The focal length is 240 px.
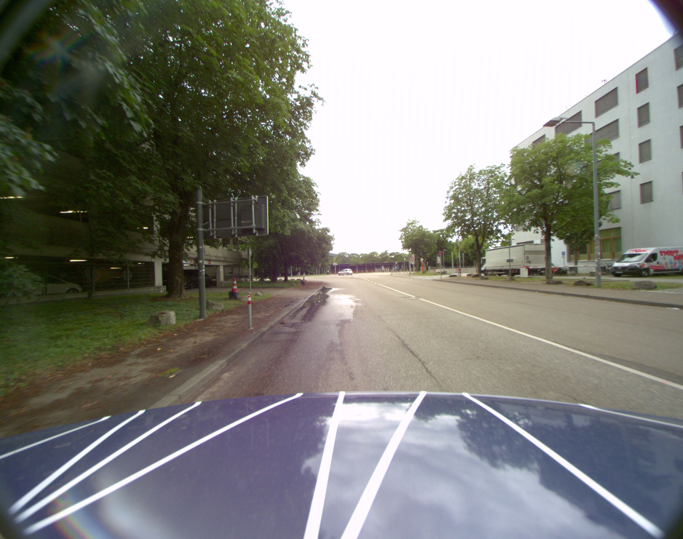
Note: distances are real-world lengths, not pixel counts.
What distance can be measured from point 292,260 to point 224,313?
21964 millimetres

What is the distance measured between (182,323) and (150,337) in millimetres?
1564

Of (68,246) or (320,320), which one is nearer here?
(320,320)

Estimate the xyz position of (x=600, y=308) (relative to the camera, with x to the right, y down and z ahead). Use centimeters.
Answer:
(844, 120, 785)

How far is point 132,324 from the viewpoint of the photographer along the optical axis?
22.8 feet

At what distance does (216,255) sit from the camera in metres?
21.8

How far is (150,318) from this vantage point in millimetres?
7710

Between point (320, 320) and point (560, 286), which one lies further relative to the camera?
point (560, 286)

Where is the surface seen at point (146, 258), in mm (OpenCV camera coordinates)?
(-10058, -728, 12260)

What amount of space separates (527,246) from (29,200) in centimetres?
3157

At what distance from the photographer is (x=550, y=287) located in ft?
43.5

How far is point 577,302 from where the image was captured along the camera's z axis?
913 cm

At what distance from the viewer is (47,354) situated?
4392mm

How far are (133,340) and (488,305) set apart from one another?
36.5 ft

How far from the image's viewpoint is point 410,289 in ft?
56.8

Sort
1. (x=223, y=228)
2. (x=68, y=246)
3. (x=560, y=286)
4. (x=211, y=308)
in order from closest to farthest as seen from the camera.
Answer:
(x=223, y=228) → (x=211, y=308) → (x=68, y=246) → (x=560, y=286)

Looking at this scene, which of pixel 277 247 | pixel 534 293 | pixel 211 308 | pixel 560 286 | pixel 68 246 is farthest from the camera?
pixel 277 247

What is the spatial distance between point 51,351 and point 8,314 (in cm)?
602

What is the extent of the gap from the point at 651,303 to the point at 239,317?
13.8 metres

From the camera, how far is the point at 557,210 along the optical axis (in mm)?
16648

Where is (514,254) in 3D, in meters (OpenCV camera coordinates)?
(18.78, -1.97, 26.27)

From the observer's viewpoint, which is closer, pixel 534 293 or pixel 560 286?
pixel 534 293

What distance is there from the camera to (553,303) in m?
9.04
